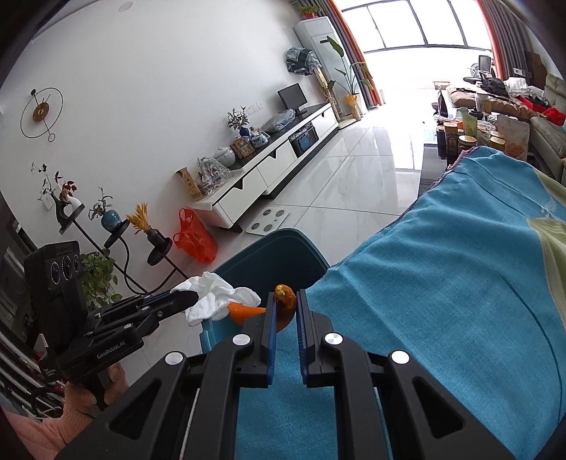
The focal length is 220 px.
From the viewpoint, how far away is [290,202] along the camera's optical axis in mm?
1787

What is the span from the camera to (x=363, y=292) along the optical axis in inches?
6.41

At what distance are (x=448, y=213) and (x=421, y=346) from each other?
0.131m

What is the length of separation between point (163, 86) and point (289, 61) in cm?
181.9

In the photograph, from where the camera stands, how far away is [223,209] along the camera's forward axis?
159.6 cm

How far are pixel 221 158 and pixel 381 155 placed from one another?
4.788 ft

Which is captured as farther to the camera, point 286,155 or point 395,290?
point 286,155

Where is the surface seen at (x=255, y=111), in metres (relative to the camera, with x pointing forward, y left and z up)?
(2.020, 0.323, 1.434)

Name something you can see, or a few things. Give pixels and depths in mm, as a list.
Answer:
- orange plastic bag (192,241): 1548 mm
- cloth (442,301): 128 mm
- tissue (215,297): 177 mm

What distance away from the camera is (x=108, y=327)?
118 mm

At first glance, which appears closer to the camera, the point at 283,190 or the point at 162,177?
the point at 162,177

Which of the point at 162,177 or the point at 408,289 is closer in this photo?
the point at 408,289

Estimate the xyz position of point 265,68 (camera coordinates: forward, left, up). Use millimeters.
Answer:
(1965, 235, 2114)

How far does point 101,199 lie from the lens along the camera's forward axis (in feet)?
3.408

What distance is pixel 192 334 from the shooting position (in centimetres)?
123.1

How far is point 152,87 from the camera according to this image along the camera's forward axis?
1.197 meters

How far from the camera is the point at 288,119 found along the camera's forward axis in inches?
83.46

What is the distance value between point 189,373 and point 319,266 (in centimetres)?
23.9
